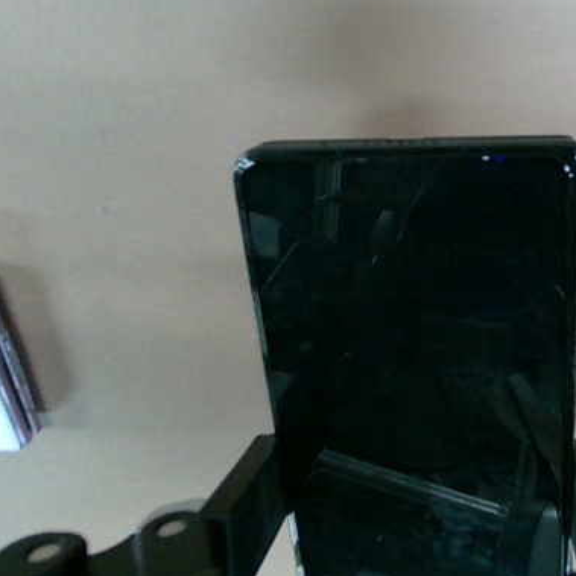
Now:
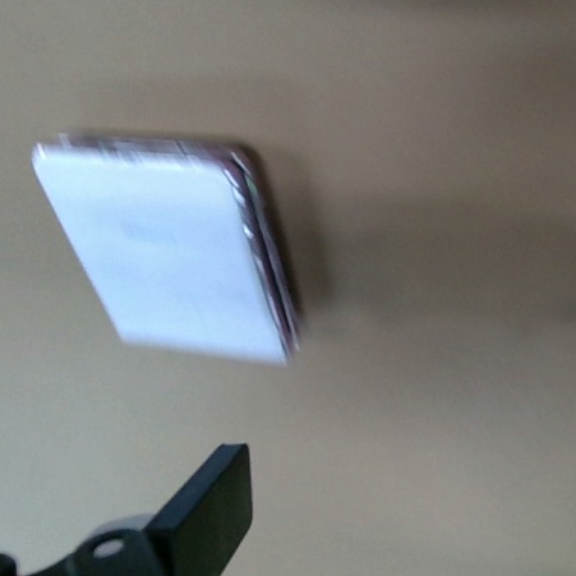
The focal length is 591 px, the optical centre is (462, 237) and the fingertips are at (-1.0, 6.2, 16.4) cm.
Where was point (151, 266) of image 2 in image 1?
out of view
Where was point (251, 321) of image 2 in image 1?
out of view
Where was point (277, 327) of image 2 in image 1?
[9, 414]
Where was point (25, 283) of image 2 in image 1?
out of view
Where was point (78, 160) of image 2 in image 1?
out of view
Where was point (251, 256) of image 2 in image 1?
out of view
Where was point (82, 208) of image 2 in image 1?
out of view
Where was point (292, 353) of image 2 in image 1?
[27, 437]
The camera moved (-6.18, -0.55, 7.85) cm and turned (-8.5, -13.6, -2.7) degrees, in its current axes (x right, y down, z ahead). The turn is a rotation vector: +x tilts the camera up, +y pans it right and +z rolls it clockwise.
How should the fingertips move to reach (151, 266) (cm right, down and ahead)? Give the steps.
Same point in image 1: out of view, so can't triangulate
Depth by eye ≈ 21.2 cm
Right of the camera ≈ -11.3 cm
Down from the camera ≈ 1.1 cm
From the fingertips = (right, down, depth) - fingertips = (-11.3, 1.1, 21.2) - (-1.0, 6.2, 16.4) = (-10.3, -5.1, 4.8) cm
Between the fingers? no
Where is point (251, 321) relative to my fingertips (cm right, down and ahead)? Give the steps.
Same point in image 1: out of view, so can't triangulate
Depth by eye ≈ 21.8 cm
Right of the camera = (x - centre x) * depth / focal length = (251 - 462) * 21.8 / 591 = -7.8 cm
Down from the camera = (y - centre y) * depth / focal length = (321 - 237) * 21.8 / 591 = 3.1 cm
From the fingertips = (right, down, depth) - fingertips = (-7.8, 3.1, 21.8) - (-1.0, 6.2, 16.4) = (-6.8, -3.1, 5.4) cm
Between the fingers? no
